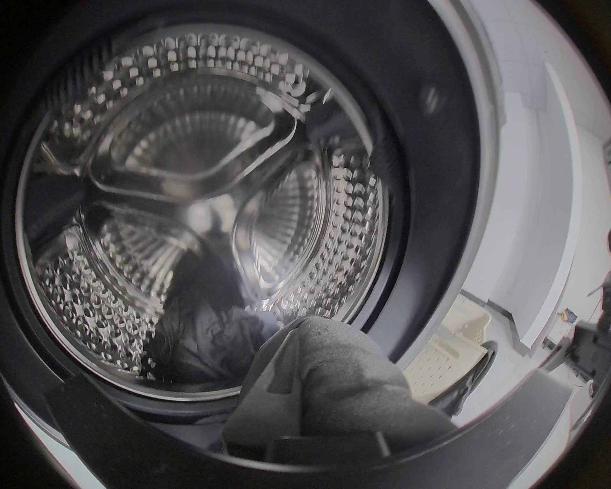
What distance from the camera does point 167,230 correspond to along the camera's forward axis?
23.7cm

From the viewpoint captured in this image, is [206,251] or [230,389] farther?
[206,251]

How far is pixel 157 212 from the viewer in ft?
0.707

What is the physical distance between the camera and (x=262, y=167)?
0.906 ft

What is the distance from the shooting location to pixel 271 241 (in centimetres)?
35.3

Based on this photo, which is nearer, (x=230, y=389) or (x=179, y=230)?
(x=230, y=389)

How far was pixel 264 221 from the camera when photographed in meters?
0.329

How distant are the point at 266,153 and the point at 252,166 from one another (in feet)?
0.116

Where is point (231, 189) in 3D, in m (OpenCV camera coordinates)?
(-0.126, -0.092, 0.260)

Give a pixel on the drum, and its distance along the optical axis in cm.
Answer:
[191, 191], 22.9 cm

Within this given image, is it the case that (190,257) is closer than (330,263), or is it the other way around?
(190,257)

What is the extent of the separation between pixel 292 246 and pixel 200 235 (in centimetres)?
20.4

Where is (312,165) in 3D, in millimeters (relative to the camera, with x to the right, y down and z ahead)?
(16, -167, 332)

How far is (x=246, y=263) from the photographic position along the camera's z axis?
12.60 inches

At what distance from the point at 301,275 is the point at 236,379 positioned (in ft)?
0.882

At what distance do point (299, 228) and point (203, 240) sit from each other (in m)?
0.210

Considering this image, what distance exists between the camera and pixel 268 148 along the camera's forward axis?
10.50 inches

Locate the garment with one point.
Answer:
(337, 375)

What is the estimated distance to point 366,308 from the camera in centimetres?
16.8
